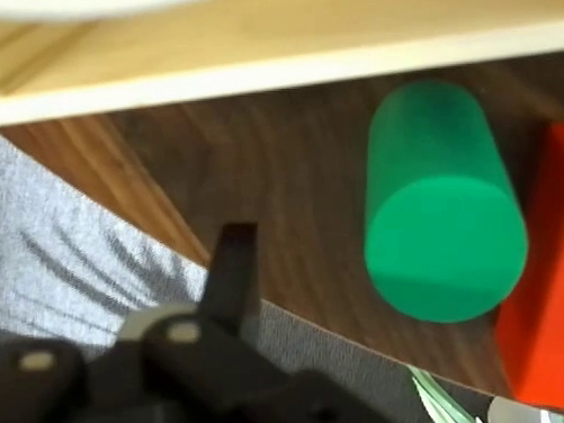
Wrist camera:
Estimate how far from the lens the green cylinder near (445, 245) is. Report lengths in inches.

5.6 inches

What's the as-the-crow-flies distance from the green cylinder near (445, 245) to the spot at (325, 91) in inches?

2.6 inches

What's the z-distance of the spot at (291, 388) from the camera in inches?

3.8 inches

Judging from the image, how far is the spot at (291, 388) from the spot at (498, 114) in inches?

4.5 inches

Distance, the spot at (229, 188) to the spot at (503, 75) in inches?

2.8 inches

